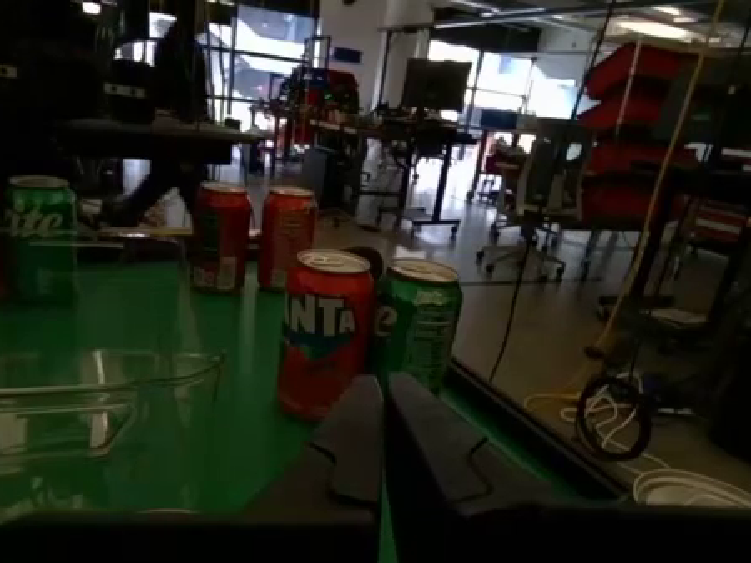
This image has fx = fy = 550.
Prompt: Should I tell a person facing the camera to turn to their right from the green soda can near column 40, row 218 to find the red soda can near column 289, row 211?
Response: No.

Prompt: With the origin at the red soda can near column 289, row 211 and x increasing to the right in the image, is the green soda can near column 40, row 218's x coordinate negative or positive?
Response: Negative.

